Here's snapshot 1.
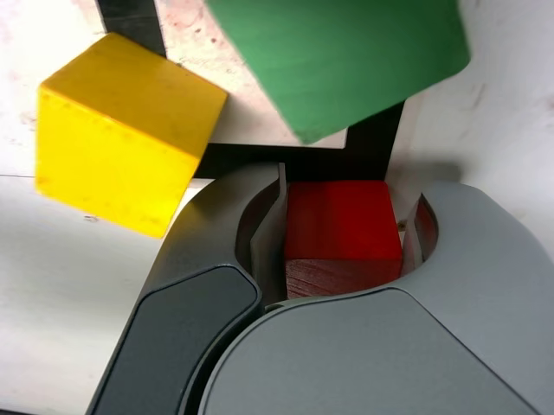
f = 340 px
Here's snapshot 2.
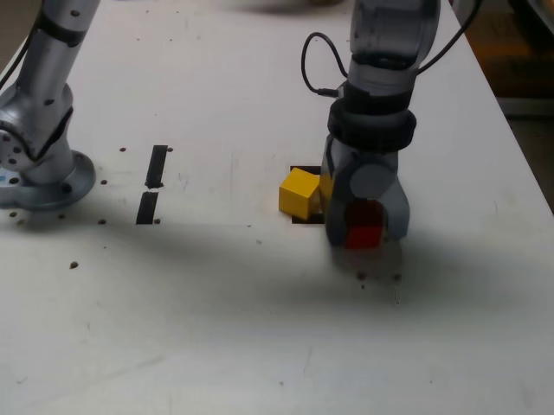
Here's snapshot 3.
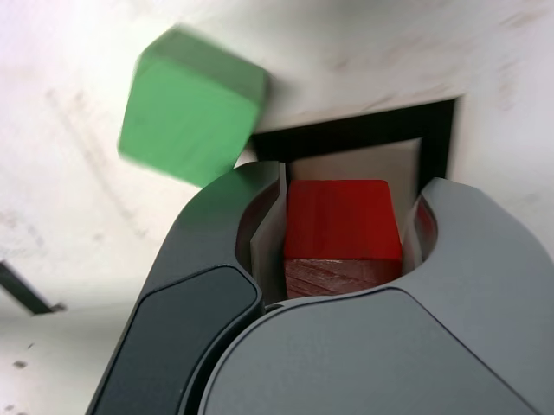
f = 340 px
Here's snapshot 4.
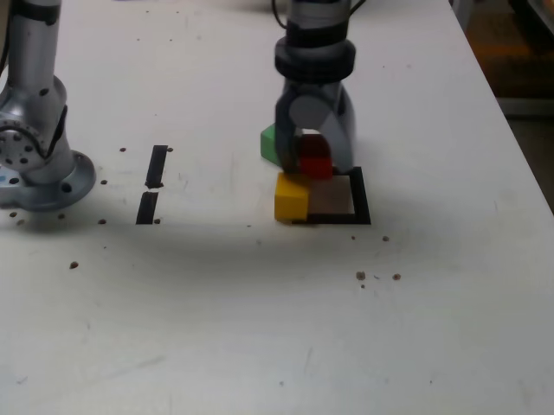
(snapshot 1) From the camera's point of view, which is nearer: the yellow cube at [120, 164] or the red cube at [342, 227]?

the yellow cube

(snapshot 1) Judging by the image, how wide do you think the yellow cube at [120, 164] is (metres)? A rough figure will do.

0.04 m

